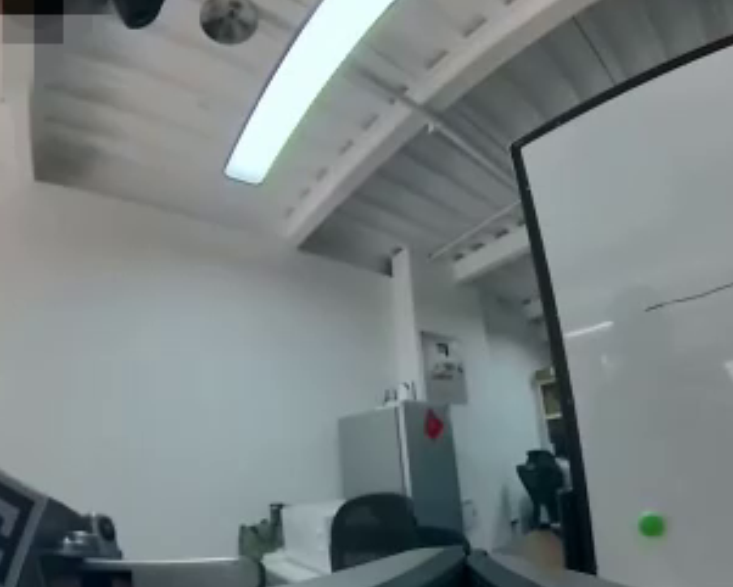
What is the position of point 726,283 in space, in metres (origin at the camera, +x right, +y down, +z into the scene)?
(0.470, -0.035, 0.347)

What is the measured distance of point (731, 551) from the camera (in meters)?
0.24

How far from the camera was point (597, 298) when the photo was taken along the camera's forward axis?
49.7cm

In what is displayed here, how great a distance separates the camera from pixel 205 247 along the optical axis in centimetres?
292.1

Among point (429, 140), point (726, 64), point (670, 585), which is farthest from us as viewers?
point (429, 140)

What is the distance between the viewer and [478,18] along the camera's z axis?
5.664ft

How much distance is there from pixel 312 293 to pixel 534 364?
3.11 metres

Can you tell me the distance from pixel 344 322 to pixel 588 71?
2655 mm

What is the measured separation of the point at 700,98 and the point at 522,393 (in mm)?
4172

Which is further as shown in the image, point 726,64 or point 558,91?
point 558,91

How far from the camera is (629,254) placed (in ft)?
1.55

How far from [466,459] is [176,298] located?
9.017 ft

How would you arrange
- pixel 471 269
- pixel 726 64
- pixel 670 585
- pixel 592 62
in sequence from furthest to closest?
1. pixel 471 269
2. pixel 592 62
3. pixel 726 64
4. pixel 670 585

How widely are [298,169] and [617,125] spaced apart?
249.5cm

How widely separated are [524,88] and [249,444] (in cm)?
295.3

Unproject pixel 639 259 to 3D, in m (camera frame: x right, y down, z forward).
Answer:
(0.400, -0.066, 0.458)

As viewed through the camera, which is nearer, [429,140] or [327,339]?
[429,140]

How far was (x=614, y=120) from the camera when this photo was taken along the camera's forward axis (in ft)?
1.80

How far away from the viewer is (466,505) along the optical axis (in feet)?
9.41

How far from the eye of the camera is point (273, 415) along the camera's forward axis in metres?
2.65

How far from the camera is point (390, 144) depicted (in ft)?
7.52

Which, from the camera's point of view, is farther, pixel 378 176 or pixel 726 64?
pixel 378 176

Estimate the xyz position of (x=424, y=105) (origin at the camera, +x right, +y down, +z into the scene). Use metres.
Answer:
(0.286, -1.062, 2.010)
